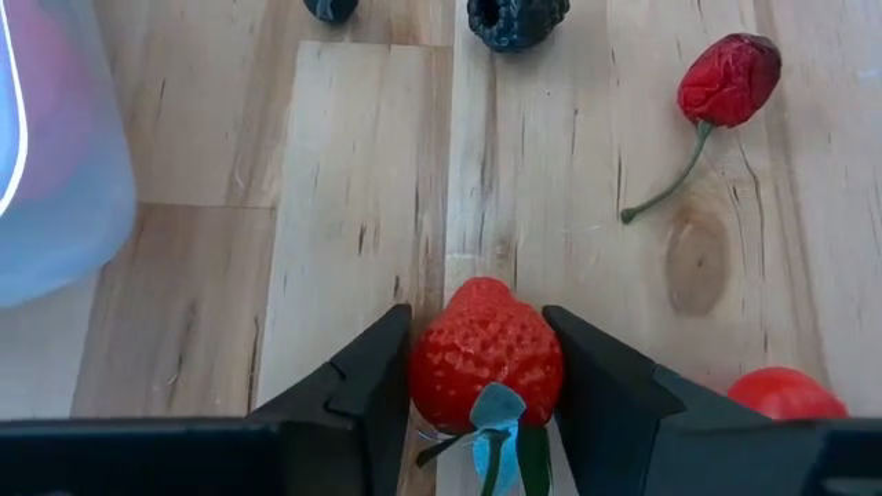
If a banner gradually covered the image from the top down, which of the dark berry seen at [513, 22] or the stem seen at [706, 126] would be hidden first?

The dark berry

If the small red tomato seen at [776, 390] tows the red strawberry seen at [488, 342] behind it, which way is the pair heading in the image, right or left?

Right

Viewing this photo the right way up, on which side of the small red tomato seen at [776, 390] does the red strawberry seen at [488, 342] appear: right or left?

Left

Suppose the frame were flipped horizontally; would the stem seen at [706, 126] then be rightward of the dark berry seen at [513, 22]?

No

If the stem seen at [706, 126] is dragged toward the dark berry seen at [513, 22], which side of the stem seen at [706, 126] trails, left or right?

Right

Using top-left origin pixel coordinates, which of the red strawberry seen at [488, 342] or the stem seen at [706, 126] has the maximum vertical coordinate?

The red strawberry

